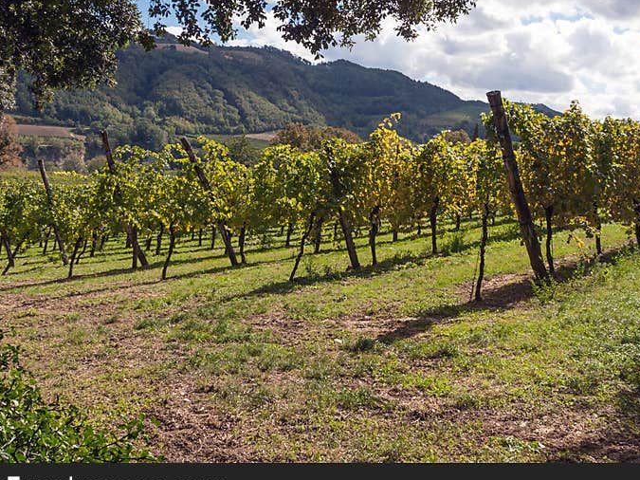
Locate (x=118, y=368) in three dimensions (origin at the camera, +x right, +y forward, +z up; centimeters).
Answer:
(-350, 904, -222)

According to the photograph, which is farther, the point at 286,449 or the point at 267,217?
the point at 267,217

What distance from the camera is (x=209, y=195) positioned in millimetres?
22100

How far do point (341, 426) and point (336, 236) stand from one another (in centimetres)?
2404

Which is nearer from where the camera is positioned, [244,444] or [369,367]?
[244,444]

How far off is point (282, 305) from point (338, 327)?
290cm

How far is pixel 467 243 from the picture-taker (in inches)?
912

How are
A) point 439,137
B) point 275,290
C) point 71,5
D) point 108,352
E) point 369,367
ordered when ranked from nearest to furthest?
point 71,5 < point 369,367 < point 108,352 < point 275,290 < point 439,137

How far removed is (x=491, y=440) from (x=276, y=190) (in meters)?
17.5

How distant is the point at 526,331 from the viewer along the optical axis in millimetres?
9032

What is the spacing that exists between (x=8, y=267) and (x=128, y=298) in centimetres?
1634

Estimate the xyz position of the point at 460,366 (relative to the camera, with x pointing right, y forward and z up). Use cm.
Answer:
(216, 776, -194)

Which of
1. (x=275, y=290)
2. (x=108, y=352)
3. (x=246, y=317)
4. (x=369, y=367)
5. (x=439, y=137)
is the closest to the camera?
(x=369, y=367)

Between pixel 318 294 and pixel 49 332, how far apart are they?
6856 mm

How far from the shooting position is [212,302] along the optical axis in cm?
1468

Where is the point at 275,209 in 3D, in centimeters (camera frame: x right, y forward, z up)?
(-208, 2385, 147)

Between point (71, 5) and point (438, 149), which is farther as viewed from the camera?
point (438, 149)

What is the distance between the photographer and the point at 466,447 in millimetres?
5286

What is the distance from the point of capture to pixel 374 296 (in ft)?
45.5

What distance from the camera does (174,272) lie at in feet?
75.9

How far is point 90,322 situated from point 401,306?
784 cm

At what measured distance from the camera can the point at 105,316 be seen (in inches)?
541

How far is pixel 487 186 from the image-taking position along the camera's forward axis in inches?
499
